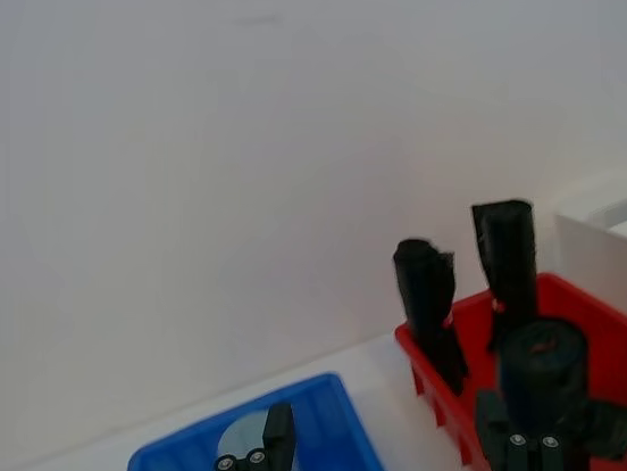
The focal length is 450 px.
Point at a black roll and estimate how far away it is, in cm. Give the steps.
Position in the image: (503, 223)
Endpoints: (487, 277), (535, 270)
Apparent span = √((535 - 487)² + (277 - 270)²) = 49 px
Actual span ≈ 4.2 cm
Depth = focal length · actual span / apparent span = 450 · 4.2 / 49 = 38.6 cm
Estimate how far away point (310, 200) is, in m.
0.462
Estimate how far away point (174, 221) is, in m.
0.428
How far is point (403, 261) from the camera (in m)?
0.365
